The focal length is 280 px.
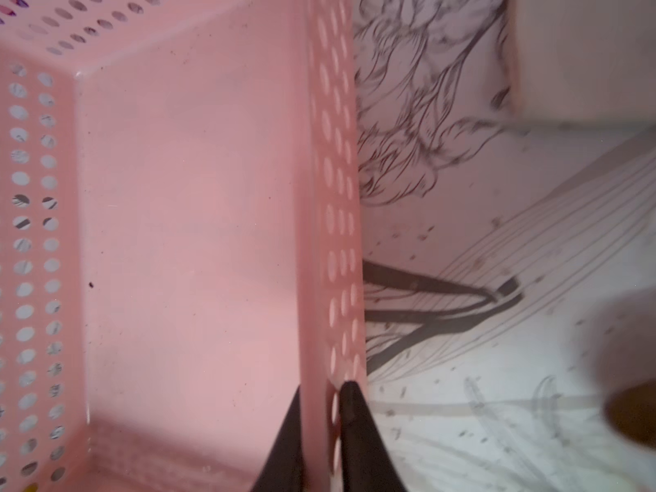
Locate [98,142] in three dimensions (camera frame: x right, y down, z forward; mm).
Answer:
(-170, -72, 202)

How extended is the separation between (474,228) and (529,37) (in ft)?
0.244

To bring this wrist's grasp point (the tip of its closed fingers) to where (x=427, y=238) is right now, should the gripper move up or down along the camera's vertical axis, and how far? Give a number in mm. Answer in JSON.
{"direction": "up", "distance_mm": 53}

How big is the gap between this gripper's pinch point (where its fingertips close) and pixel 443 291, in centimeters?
7.0

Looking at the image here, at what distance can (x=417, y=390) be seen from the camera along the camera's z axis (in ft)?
0.439

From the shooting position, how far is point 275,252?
0.158 m

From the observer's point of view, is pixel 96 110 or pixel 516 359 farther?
pixel 96 110

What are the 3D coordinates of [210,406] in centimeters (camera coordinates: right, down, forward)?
(-7.5, 9.4, 17.6)

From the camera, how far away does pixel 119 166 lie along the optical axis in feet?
0.644

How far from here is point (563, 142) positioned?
4.43 inches

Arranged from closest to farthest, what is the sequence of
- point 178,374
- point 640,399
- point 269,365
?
point 640,399
point 269,365
point 178,374

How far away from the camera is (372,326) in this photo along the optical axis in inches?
5.57

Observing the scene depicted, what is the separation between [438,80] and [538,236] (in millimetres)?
79

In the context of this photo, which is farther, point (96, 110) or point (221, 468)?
point (96, 110)

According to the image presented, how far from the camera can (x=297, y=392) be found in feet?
0.280

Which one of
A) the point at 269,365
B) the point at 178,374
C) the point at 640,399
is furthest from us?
the point at 178,374

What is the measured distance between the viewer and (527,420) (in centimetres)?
11.8

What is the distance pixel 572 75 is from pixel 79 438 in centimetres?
35.8

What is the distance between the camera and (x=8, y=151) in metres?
0.178

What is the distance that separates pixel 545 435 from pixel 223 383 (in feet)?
0.541

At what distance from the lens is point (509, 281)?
0.120 metres

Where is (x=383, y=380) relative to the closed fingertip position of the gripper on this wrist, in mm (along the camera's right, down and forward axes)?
(28, 13, 44)

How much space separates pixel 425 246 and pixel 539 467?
3.81 inches

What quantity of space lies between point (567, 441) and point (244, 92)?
0.721ft

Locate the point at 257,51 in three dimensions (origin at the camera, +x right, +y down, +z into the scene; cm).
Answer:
(-4.0, -10.4, 15.7)

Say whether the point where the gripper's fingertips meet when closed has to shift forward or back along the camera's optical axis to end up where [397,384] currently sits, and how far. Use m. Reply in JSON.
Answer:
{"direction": "forward", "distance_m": 0.041}
